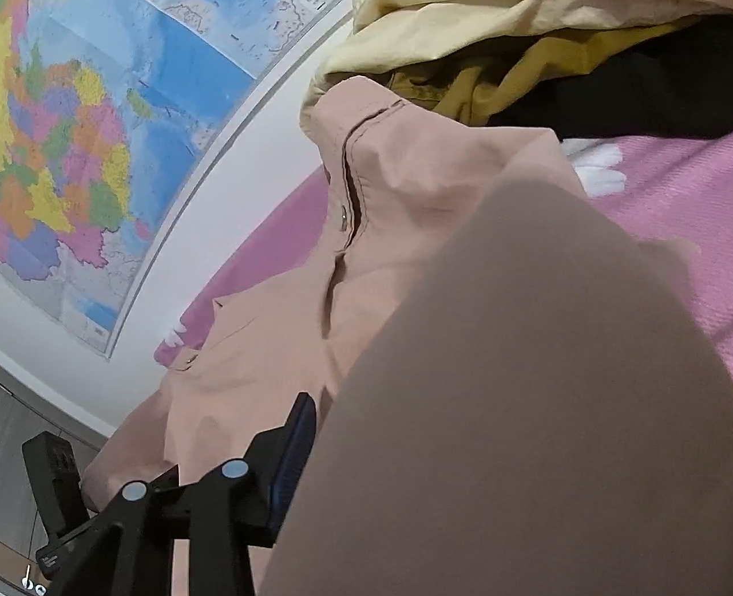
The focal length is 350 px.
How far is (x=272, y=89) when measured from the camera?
0.983 feet

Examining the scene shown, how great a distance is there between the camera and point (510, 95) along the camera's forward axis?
136mm

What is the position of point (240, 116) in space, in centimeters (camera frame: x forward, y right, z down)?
(32.1, -13.3, -19.4)

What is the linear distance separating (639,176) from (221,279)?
0.50 meters

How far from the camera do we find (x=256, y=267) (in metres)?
0.45

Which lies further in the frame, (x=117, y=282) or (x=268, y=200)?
(x=117, y=282)

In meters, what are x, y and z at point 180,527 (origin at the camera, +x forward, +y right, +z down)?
(0.061, -0.044, 0.052)

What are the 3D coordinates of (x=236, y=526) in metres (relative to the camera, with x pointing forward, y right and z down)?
(0.060, -0.028, 0.048)

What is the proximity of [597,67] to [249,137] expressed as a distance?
331 millimetres

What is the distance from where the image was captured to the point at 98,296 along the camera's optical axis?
0.55 meters

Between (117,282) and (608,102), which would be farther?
(117,282)

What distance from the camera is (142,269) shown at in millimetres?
492

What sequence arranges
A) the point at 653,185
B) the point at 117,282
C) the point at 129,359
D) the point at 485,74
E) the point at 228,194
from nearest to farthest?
the point at 653,185 → the point at 485,74 → the point at 228,194 → the point at 117,282 → the point at 129,359

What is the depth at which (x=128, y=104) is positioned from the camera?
293mm

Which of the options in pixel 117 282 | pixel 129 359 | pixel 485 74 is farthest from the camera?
pixel 129 359

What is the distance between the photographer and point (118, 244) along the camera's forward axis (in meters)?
0.45

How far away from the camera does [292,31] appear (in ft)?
0.84

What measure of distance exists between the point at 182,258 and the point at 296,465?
47.5cm

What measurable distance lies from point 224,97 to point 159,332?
19.19 inches

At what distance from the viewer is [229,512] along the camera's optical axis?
0.06 meters

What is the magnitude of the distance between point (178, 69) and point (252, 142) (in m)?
0.12
